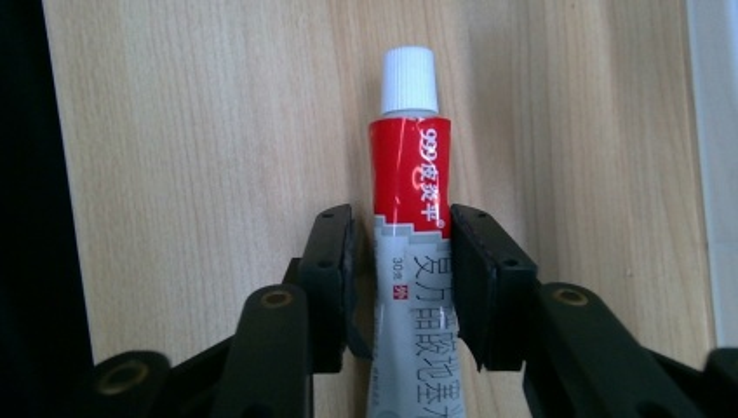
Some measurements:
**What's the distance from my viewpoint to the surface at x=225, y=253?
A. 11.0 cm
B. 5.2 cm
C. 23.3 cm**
A

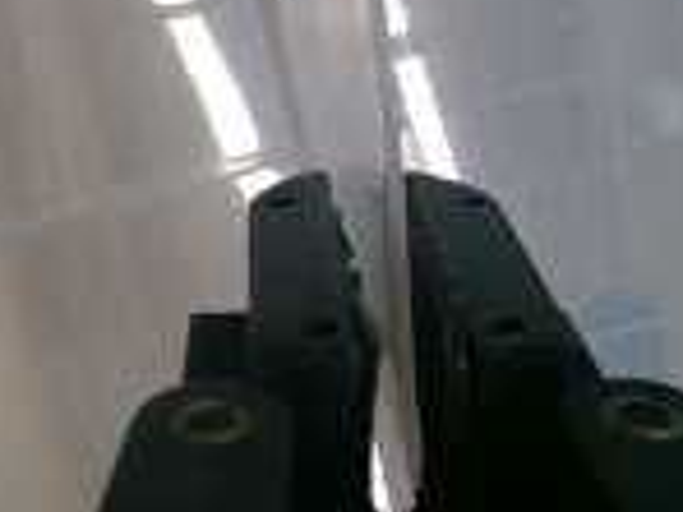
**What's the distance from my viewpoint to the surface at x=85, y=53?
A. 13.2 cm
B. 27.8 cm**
B

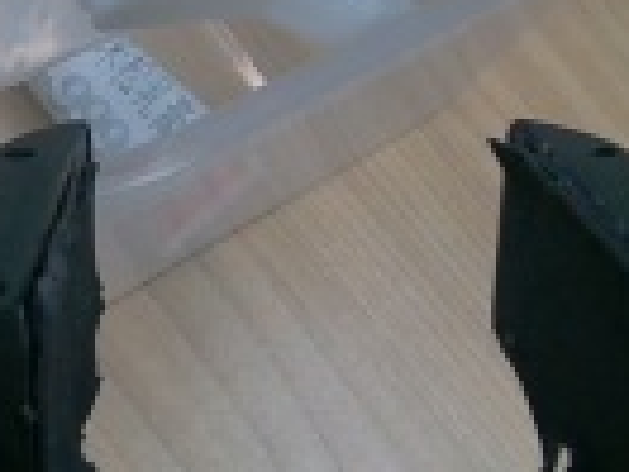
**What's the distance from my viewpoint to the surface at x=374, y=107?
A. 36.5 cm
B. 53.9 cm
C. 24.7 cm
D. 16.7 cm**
C

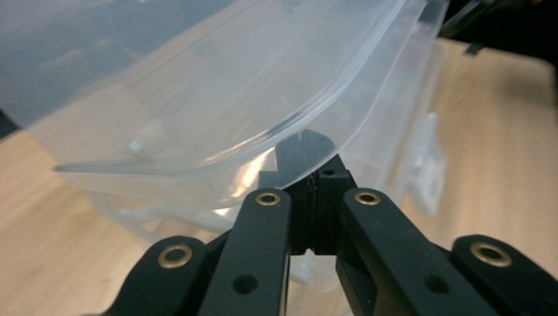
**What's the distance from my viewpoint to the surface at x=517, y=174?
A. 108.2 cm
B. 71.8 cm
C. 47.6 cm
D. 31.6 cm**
D

